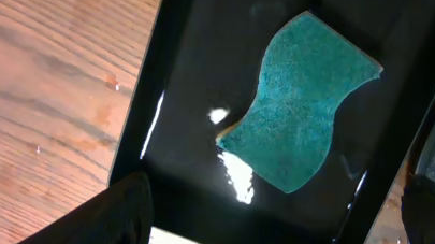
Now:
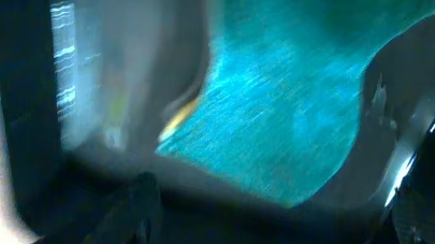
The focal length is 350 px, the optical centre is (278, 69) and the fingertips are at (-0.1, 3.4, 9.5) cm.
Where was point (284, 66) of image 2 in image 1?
[293, 100]
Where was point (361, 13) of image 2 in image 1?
[335, 76]
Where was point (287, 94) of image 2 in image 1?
[293, 117]
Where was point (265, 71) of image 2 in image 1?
[284, 103]
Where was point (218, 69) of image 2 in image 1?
[259, 99]
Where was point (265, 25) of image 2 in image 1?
[287, 78]
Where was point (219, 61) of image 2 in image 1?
[261, 95]
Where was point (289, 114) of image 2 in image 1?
[293, 129]
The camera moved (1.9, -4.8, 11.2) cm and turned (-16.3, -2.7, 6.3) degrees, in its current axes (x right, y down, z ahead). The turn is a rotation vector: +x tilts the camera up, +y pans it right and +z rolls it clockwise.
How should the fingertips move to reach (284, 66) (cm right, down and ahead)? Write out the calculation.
Match in image 1: (293, 100)
Lens distortion: small
Without the rotation = (293, 100) rotated by (16.3, 2.7, -6.3) degrees = (308, -3)
Parallax in y = -3 - 66 = -69 px
Pixels from centre = -3 - 69 = -72 px
Depth = (focal length * move down - pixels from centre * move ahead) / parallax = (350 * (-4.8) - (-72) * 11.2) / (-69) = (-1680 - (-806.4)) / (-69) = -873.6 / (-69) = 12.7 cm
Right of the camera = (x - centre x) * depth / focal length = (284 - 278) * 12.7 / 350 = 0.2 cm
Down from the camera = (y - centre y) * depth / focal length = (66 - 69) * 12.7 / 350 = -0.1 cm
Offset = (right, down, depth) - fingertips = (0.2, -0.1, 12.7) - (-0.1, 3.4, 9.5) = (0.3, -3.5, 3.2) cm
Between the fingers? no
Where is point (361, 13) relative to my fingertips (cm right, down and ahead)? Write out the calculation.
Match in image 1: (335, 76)
Lens distortion: small
Without the rotation = (335, 76) rotated by (16.3, 2.7, -6.3) degrees = (349, -34)
Parallax in y = -34 - 13 = -47 px
Pixels from centre = -34 - 69 = -103 px
Depth = (focal length * move down - pixels from centre * move ahead) / parallax = (350 * (-4.8) - (-103) * 11.2) / (-47) = (-1680 - (-1153.6)) / (-47) = -526.4 / (-47) = 11.2 cm
Right of the camera = (x - centre x) * depth / focal length = (361 - 278) * 11.2 / 350 = 2.7 cm
Down from the camera = (y - centre y) * depth / focal length = (13 - 69) * 11.2 / 350 = -1.8 cm
Offset = (right, down, depth) - fingertips = (2.7, -1.8, 11.2) - (-0.1, 3.4, 9.5) = (2.8, -5.2, 1.7) cm
Between the fingers? no
